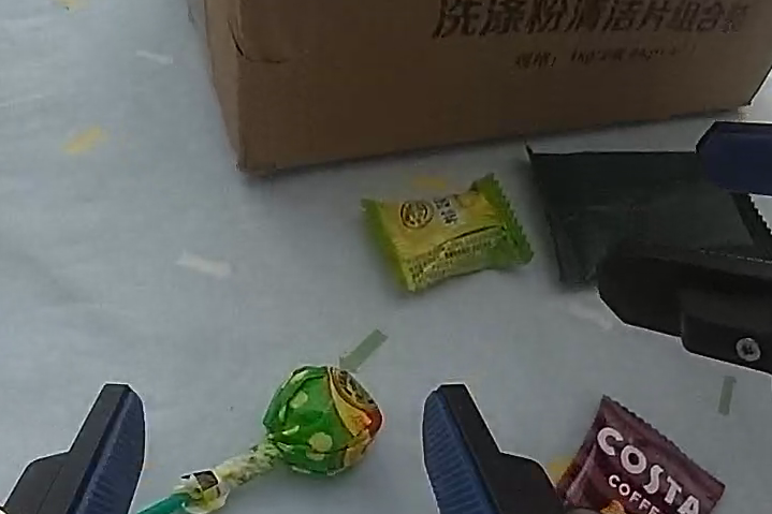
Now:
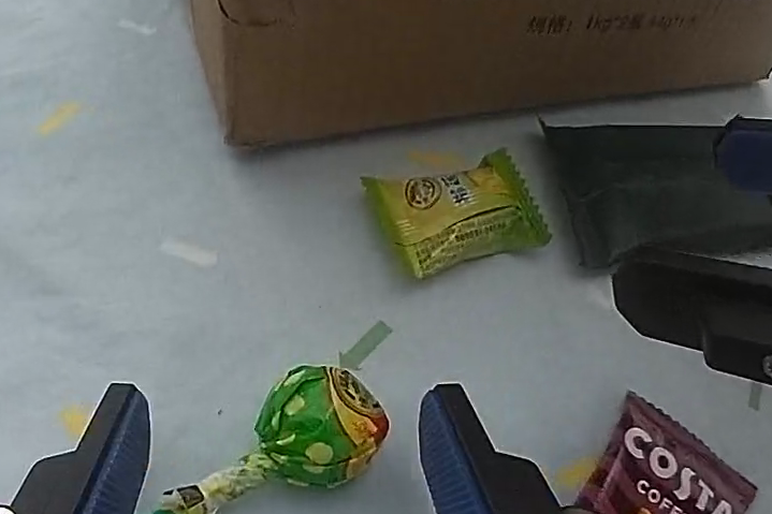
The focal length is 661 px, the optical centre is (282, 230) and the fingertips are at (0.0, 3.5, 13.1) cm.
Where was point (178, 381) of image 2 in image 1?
[191, 380]
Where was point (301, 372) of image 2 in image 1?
[305, 372]
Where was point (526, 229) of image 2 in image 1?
[511, 247]
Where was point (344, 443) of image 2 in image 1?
[342, 434]
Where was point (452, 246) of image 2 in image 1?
[442, 262]
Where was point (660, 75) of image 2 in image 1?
[642, 104]
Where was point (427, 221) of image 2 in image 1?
[420, 239]
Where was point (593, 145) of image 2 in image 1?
[576, 171]
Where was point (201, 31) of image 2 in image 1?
[216, 65]
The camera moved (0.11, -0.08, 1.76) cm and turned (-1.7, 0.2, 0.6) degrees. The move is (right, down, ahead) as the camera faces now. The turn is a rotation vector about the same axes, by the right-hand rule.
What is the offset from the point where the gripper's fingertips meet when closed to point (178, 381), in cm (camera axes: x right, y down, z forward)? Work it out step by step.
Same point in image 1: (191, 380)
Lens distortion: small
With the camera's turn undone = (191, 380) rotated by (1.7, -0.2, -0.6) degrees = (191, 361)
Disparity in y = 361 - 381 = -20 px
Pixels from centre = 361 - 230 = 131 px
Depth = (focal length · move down - pixels from centre · move ahead) / disparity = (661 · (-0.08) - 131 · 1.76) / (-20) = (-52.88 - 230.56) / (-20) = -283.44 / (-20) = 14.2 cm
Right of the camera = (x - centre x) · depth / focal length = (178 - 282) · 14.2 / 661 = -2.2 cm
Down from the camera = (y - centre y) · depth / focal length = (381 - 230) · 14.2 / 661 = 3.2 cm
Offset = (right, down, depth) - fingertips = (-2.2, 3.2, 14.2) - (0.0, 3.5, 13.1) = (-2.2, -0.3, 1.1) cm
Would closing now pinch that exact spot? maybe
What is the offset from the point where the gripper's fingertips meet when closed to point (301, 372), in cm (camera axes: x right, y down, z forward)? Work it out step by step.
Same point in image 1: (305, 372)
Lens distortion: small
With the camera's turn undone = (305, 372) rotated by (1.7, -0.2, -0.6) degrees = (304, 351)
Disparity in y = 351 - 372 = -21 px
Pixels from centre = 351 - 230 = 121 px
Depth = (focal length · move down - pixels from centre · move ahead) / disparity = (661 · (-0.08) - 121 · 1.76) / (-21) = (-52.88 - 212.96) / (-21) = -265.84 / (-21) = 12.7 cm
Right of the camera = (x - centre x) · depth / focal length = (301 - 282) · 12.7 / 661 = 0.4 cm
Down from the camera = (y - centre y) · depth / focal length = (372 - 230) · 12.7 / 661 = 2.7 cm
Offset = (right, down, depth) - fingertips = (0.4, 2.7, 12.7) - (0.0, 3.5, 13.1) = (0.4, -0.8, -0.4) cm
Would closing now pinch that exact spot? yes
